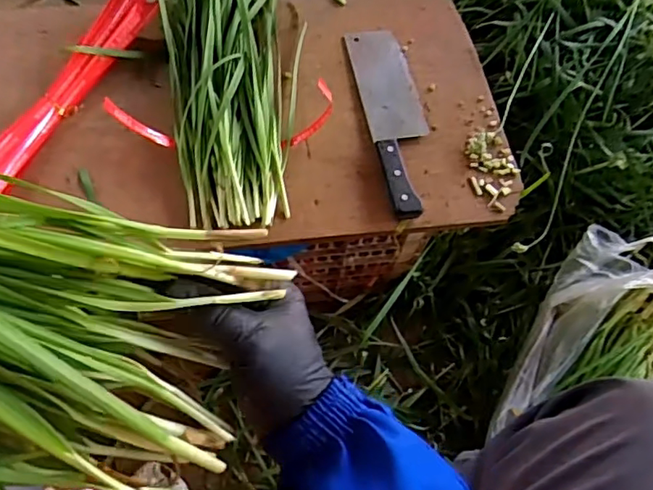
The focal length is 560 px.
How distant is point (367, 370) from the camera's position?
81.7 cm

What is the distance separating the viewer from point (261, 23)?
2.281 ft

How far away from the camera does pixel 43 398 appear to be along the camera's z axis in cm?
26.0

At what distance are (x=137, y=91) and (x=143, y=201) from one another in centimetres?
15.1

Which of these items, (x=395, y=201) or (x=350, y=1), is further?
(x=350, y=1)

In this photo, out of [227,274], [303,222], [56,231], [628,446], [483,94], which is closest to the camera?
[56,231]

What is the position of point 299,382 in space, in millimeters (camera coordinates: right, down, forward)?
(-15, 76, 311)

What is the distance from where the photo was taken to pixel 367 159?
0.622m

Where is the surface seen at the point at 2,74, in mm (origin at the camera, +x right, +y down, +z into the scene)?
(-389, -205, 659)

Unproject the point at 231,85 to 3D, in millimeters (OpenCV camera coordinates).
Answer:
(-104, -175, 613)

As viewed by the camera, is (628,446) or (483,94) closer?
(628,446)

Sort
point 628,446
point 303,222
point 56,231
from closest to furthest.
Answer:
1. point 56,231
2. point 628,446
3. point 303,222

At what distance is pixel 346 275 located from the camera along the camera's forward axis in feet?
2.681

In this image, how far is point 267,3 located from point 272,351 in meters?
0.551

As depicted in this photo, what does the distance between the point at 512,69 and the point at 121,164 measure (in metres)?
0.582

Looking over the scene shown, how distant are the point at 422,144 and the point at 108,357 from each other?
0.460m

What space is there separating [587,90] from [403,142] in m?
0.347

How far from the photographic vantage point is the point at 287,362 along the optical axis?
309 mm

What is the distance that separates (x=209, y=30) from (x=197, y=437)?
49.9 centimetres

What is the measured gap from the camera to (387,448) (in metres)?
0.299

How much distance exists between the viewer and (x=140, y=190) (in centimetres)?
59.9

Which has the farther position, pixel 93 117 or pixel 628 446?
pixel 93 117

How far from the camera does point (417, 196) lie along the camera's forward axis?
59.8 centimetres
